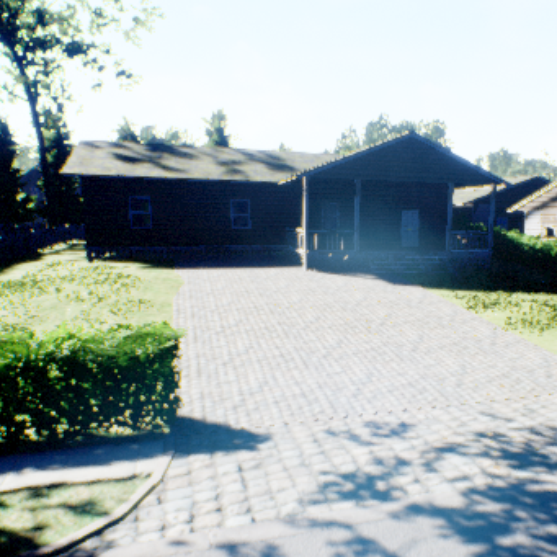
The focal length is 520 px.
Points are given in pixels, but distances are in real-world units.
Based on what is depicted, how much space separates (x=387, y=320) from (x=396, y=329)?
3.01ft

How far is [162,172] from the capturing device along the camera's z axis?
2785 centimetres

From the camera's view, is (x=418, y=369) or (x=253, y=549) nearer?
(x=253, y=549)

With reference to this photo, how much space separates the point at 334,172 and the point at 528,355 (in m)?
14.1

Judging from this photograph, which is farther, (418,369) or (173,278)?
(173,278)

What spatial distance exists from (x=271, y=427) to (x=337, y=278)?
14.3m

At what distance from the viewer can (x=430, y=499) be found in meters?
6.79

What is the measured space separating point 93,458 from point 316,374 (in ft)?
17.2

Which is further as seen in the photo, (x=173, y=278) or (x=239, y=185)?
(x=239, y=185)

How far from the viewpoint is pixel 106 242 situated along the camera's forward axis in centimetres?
2832

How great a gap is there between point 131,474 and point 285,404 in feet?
11.7

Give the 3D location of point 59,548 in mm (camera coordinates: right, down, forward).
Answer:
(-2435, 3076, 6210)

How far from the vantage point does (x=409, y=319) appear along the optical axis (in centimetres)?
1683

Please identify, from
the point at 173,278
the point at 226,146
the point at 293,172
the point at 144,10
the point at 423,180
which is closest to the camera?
the point at 173,278

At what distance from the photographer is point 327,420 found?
388 inches

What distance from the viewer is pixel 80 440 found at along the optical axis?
943 cm

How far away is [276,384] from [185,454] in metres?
3.45

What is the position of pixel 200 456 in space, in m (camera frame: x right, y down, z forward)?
(-1.20, 2.85, 8.45)

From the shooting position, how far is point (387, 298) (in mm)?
19765

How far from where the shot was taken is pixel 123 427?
9.47 metres

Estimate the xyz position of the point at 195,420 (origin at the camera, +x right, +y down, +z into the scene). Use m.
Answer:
(-1.51, 2.69, 10.03)

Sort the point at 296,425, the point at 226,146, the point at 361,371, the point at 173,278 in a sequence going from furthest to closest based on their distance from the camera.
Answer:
the point at 226,146, the point at 173,278, the point at 361,371, the point at 296,425

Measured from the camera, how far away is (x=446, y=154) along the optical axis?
2507cm
